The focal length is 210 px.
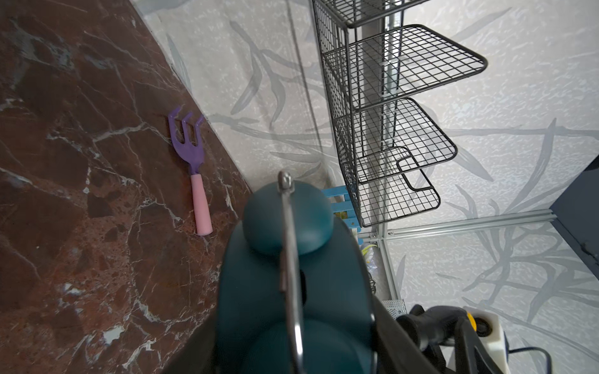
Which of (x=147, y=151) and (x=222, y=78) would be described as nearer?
(x=147, y=151)

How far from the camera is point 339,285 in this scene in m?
0.075

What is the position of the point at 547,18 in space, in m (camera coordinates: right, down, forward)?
(0.426, -0.272, 0.366)

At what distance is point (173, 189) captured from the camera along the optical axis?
0.345m

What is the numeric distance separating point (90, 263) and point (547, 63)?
79.1cm

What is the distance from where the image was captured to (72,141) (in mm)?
224

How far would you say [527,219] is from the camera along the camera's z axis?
0.755m

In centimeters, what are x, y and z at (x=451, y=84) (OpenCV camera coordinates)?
(31.9, -20.3, 45.0)

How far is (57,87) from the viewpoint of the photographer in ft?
0.717

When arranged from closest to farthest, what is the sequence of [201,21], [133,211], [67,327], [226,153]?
[67,327] < [133,211] < [201,21] < [226,153]

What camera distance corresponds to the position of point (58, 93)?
0.219m

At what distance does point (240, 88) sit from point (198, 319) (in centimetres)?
45.9

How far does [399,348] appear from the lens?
0.063m

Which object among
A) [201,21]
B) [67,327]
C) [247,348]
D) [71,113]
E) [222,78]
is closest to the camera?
[247,348]

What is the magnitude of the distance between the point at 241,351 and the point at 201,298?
0.363 m

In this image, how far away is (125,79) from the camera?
11.57 inches

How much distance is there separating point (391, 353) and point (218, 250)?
42.9cm

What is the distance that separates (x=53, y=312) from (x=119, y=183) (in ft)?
0.431

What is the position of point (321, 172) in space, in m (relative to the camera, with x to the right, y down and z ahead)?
(0.065, -0.041, 0.642)

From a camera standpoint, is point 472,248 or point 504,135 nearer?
point 504,135

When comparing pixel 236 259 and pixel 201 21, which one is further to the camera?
pixel 201 21

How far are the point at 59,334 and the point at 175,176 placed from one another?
0.709 feet

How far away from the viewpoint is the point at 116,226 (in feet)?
0.832
